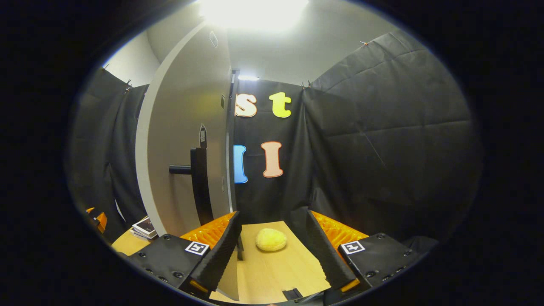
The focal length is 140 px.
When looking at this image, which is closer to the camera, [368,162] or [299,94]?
[368,162]

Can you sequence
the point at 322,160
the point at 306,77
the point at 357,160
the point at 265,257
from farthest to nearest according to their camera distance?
the point at 306,77 > the point at 322,160 > the point at 357,160 > the point at 265,257

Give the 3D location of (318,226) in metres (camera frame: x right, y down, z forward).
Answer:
(0.041, 0.072, 0.102)

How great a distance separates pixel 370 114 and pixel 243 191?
95.3cm

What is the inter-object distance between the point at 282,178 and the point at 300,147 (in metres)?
0.315

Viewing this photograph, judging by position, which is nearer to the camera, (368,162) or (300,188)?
(368,162)

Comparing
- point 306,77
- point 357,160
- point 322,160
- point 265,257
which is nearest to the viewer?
point 265,257

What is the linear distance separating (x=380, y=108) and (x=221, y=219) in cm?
71.6

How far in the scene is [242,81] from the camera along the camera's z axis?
0.969 m

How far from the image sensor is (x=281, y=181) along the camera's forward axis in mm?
1035

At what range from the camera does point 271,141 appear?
102.1 cm

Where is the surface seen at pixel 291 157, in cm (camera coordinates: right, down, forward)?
(15.0, 1.1, 107.2)

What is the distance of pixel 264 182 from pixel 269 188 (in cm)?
6.6

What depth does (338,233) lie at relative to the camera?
8.8 cm

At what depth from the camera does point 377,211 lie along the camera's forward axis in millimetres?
471

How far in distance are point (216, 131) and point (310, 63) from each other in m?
1.434

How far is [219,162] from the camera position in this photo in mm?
337

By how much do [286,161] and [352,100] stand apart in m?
0.692

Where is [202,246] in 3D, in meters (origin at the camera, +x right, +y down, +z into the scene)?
(-0.047, 0.068, 0.061)

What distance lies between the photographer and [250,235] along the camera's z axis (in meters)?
0.693

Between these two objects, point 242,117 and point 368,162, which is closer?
point 368,162

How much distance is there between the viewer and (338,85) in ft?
2.245

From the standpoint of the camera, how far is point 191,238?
7.4cm
